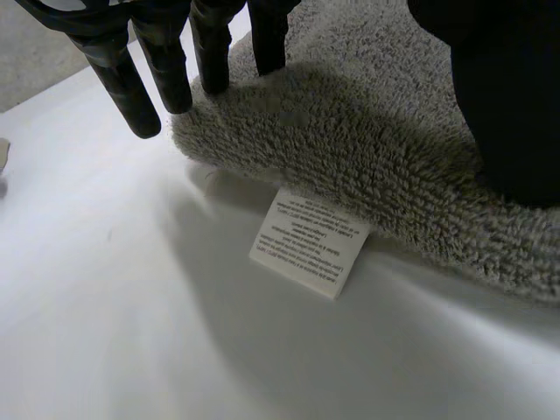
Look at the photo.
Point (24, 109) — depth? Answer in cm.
The camera is 49.7 centimeters from point (24, 109).
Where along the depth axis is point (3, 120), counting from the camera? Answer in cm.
Roughly 48.3 centimeters from the viewpoint.
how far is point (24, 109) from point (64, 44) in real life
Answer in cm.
About 14.1 centimeters apart.
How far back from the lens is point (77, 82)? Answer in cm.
Roughly 51.1 centimeters from the viewpoint.
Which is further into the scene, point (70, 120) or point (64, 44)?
I think point (64, 44).
